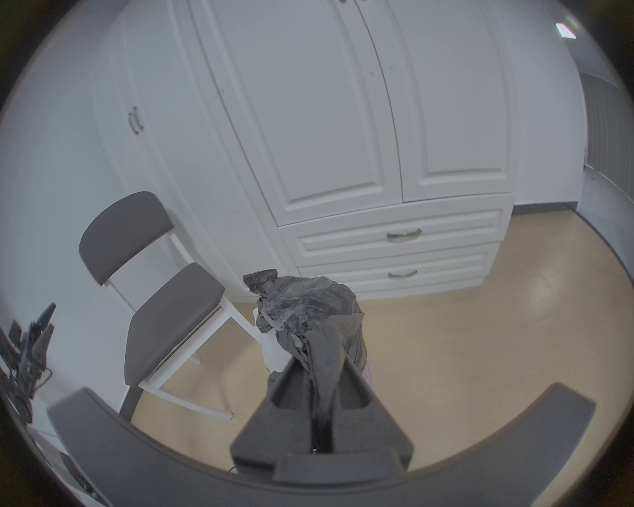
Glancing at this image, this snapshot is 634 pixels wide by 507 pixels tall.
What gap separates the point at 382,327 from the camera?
632mm

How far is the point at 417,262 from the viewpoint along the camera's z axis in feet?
1.871

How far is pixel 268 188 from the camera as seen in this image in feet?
1.593

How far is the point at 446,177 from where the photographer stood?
373 millimetres

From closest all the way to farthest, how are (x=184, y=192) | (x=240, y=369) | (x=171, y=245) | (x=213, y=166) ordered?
(x=213, y=166) → (x=184, y=192) → (x=240, y=369) → (x=171, y=245)

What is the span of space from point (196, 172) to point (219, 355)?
32.63 inches

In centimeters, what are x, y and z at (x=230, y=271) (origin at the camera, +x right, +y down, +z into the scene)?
(-42.3, 8.5, 78.1)

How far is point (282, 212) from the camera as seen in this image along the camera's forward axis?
0.533 metres

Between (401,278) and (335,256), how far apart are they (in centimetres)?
27.8

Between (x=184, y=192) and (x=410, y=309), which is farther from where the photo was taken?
(x=410, y=309)

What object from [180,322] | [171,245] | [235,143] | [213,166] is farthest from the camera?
[171,245]

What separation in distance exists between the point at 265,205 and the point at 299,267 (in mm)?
275

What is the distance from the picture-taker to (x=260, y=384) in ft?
1.867

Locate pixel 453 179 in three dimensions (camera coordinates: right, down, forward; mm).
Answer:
(374, -206, 370)

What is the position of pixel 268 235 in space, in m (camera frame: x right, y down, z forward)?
(-0.176, -0.067, 0.600)

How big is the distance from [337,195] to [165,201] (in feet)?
2.340

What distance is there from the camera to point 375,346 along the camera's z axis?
1.915 feet

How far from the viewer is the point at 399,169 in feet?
1.289

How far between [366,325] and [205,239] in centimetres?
78.5

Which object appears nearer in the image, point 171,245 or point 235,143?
point 235,143

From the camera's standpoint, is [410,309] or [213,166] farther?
[410,309]

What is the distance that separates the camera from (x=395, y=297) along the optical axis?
71.6 centimetres

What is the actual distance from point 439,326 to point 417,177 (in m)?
0.551
